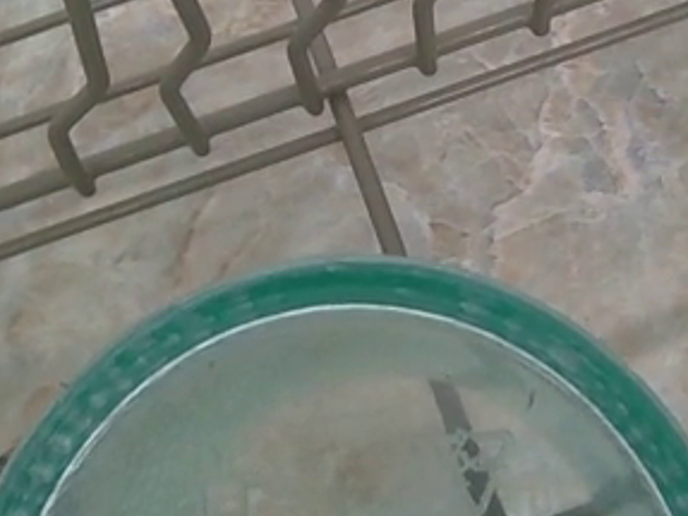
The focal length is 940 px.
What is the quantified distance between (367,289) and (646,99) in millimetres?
170

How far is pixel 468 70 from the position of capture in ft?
0.780

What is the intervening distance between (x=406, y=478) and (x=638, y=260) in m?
0.146

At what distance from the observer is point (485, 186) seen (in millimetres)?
228

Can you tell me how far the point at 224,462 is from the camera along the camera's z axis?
8.5cm

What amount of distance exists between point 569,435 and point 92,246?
0.579 ft

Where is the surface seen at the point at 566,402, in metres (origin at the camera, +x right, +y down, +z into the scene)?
(0.019, 0.012, 0.081)

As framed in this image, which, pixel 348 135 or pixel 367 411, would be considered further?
pixel 348 135

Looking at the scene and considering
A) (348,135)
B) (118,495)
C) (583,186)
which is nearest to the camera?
(118,495)

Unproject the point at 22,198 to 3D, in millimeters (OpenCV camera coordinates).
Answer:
(-68, -13, 200)

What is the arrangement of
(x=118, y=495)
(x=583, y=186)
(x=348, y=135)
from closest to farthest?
(x=118, y=495) → (x=348, y=135) → (x=583, y=186)

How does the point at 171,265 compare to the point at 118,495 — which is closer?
the point at 118,495

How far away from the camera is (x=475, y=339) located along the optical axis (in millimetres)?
83

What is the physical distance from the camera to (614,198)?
222 mm

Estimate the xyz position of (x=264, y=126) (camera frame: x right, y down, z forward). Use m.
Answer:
(-0.020, -0.034, 0.242)

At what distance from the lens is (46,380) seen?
225mm

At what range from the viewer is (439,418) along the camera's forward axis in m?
0.084

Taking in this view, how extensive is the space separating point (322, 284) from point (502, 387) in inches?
0.71

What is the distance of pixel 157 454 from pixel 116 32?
20.4cm

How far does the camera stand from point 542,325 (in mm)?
83

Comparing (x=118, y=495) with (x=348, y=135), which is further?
(x=348, y=135)

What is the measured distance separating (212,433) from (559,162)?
162 millimetres

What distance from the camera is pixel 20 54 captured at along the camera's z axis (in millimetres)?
265
